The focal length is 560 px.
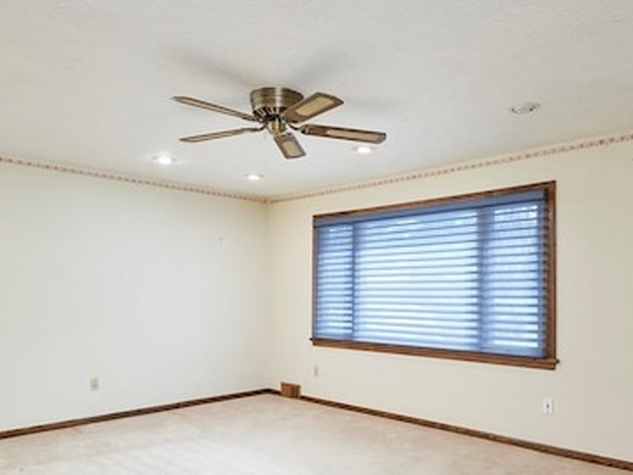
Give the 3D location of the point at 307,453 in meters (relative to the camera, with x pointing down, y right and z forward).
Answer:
(1.64, -0.06, 4.17)

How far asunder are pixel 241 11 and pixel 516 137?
245cm

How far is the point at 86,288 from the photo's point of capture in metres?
5.38

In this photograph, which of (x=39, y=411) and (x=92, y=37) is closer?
(x=92, y=37)

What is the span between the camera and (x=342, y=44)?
2628mm

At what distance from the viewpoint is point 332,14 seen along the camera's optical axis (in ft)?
7.75

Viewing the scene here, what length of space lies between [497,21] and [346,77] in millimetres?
886

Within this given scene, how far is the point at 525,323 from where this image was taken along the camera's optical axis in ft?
14.2

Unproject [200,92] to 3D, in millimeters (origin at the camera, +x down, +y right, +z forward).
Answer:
(-797, -631, 3269)

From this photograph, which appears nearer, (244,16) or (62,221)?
(244,16)

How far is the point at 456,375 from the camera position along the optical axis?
4756mm

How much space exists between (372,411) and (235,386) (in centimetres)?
173

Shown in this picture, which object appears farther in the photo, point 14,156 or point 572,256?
point 14,156

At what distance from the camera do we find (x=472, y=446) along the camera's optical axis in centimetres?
429

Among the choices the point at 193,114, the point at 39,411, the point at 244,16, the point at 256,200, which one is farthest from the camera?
the point at 256,200

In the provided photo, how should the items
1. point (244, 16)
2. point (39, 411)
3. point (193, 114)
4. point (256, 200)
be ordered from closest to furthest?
point (244, 16) → point (193, 114) → point (39, 411) → point (256, 200)

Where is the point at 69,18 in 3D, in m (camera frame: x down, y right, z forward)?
(-0.89, -1.00, 2.48)

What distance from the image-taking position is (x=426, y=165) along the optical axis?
499 cm

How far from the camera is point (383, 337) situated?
548 centimetres

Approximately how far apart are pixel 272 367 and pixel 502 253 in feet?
10.7

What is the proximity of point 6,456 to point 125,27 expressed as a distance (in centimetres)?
337

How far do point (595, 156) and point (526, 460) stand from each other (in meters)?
2.27

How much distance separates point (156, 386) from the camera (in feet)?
18.9
